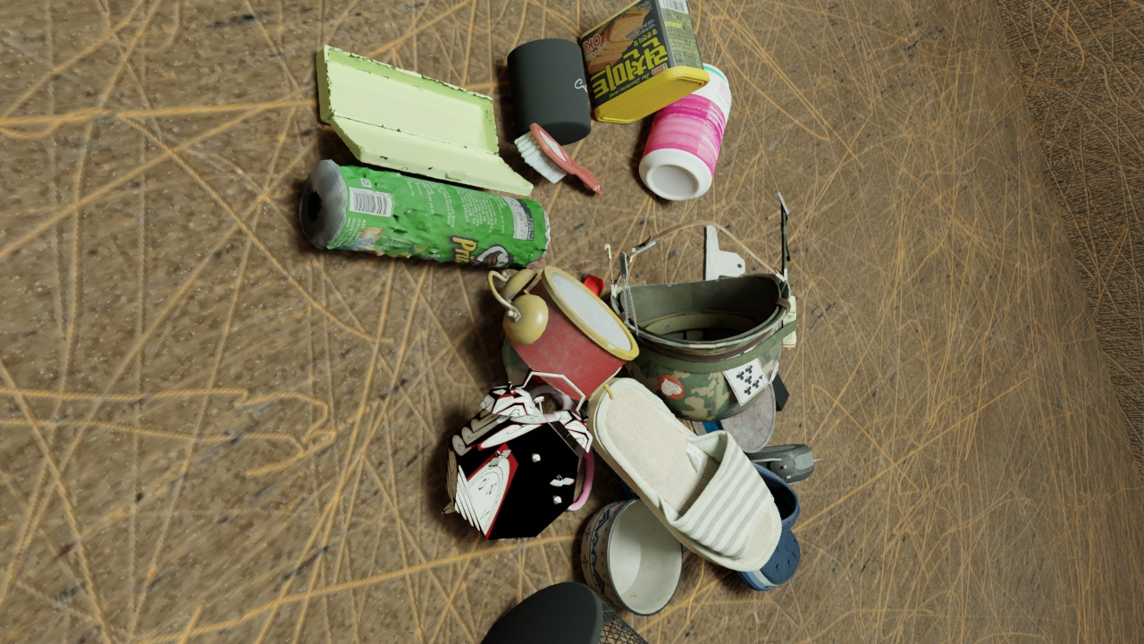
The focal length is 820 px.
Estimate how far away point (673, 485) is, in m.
0.802
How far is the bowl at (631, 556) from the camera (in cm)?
83.4
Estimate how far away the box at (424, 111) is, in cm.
74.3
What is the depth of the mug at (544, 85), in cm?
86.8
